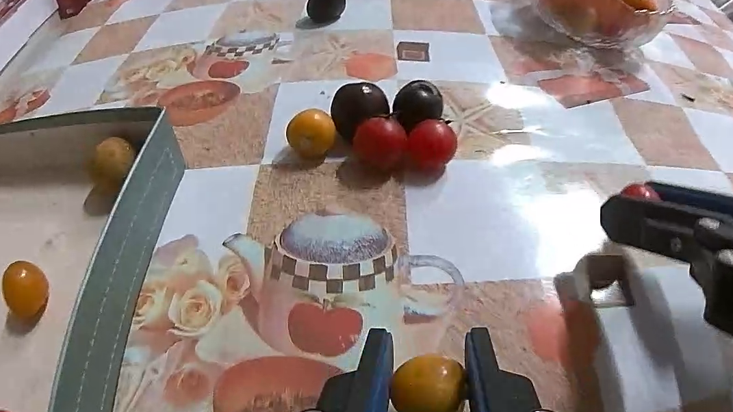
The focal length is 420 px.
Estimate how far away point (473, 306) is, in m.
0.155
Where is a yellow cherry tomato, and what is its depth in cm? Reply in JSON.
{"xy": [430, 384], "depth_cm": 10.8}
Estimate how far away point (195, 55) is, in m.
0.232
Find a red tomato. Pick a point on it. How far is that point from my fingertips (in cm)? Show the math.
Where the fingertips would meet: at (428, 342), depth: about 13.1 cm
Red tomato: at (430, 146), depth: about 17.7 cm
Forward = object depth - fingertip depth = 17.7 - 13.1 = 4.6 cm
Right of the fingertips: about 0.1 cm
Down from the fingertips: about -7.2 cm
Straight-line distance = sqrt(forward^2 + right^2 + down^2) = sqrt(4.6^2 + 0.1^2 + (-7.2)^2) = 8.5 cm
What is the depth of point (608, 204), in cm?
15.2
